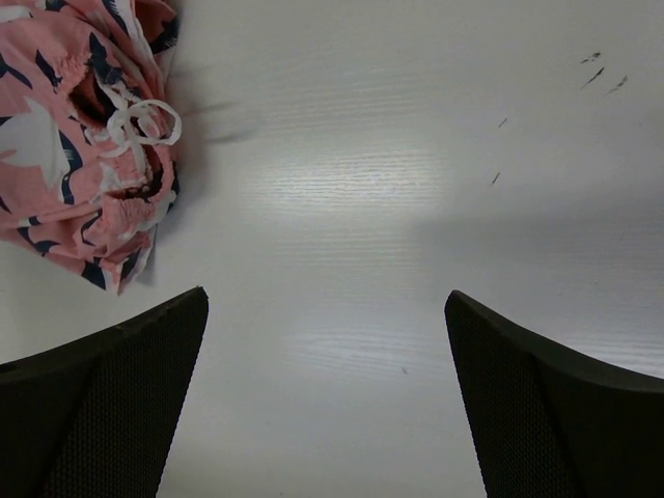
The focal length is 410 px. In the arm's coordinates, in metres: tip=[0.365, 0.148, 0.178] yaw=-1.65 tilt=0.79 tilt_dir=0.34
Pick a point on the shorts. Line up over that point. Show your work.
Shorts: pixel (88, 145)
Where the gripper would land: (420, 239)
Offset right in the picture ~ -0.281 m
Offset up in the picture ~ 0.073 m
Picture right, in the arm's axes = (cos(yaw), sin(yaw)) = (cos(-1.65), sin(-1.65)) = (-0.079, -0.997)
Picture up, in the arm's axes = (-sin(yaw), cos(yaw)) = (0.997, -0.079)
Move = offset right * picture right + offset up * picture up = -0.281 * (-0.079, -0.997) + 0.073 * (0.997, -0.079) = (0.095, 0.274) m
New position = tip + move = (0.365, 0.148) + (0.095, 0.274) = (0.460, 0.422) m
Length of the move = sqrt(0.095**2 + 0.274**2) = 0.290 m
Lined up before the move (within 0.02 m)? 0.290 >= 0.02, so no
